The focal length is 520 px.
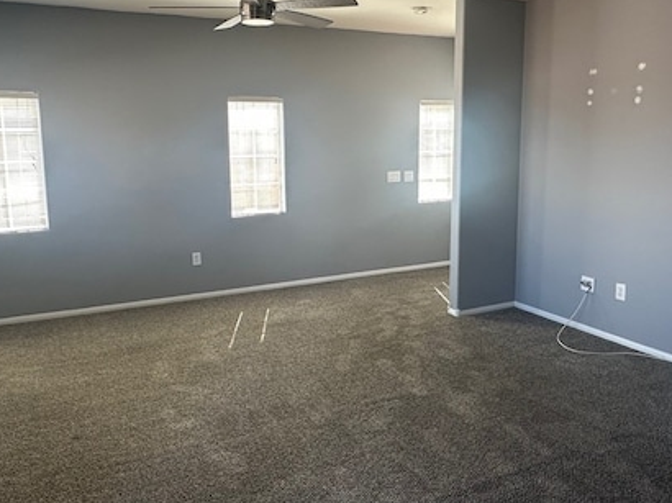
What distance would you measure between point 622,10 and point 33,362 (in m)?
4.93

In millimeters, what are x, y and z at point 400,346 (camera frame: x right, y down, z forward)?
(485, 708, 4042)

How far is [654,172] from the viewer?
367cm

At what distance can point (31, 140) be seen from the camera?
4353 millimetres

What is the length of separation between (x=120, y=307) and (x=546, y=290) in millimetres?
3863

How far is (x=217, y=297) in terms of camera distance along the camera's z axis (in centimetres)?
525

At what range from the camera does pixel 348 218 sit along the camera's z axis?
5770 millimetres

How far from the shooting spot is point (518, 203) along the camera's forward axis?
4.75 metres

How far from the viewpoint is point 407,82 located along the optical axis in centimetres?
582

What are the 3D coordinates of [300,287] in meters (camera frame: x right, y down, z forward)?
(-0.38, 0.37, 5.56)

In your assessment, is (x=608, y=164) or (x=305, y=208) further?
(x=305, y=208)

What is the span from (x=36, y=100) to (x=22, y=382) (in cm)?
235

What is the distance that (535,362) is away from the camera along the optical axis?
3.75 m

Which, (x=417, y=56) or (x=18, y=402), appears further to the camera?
(x=417, y=56)

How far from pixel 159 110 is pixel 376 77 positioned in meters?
2.34

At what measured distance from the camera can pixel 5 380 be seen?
3.50 metres

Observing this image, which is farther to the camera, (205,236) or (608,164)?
(205,236)

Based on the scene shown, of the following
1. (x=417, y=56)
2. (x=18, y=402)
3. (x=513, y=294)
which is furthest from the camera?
(x=417, y=56)

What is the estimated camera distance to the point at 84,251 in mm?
4674

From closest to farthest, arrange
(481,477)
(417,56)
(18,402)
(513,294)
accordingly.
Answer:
(481,477), (18,402), (513,294), (417,56)

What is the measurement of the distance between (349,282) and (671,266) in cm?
298

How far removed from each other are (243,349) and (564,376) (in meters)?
2.25

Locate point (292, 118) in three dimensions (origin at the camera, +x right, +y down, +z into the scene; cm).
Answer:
(-45, -137, 528)
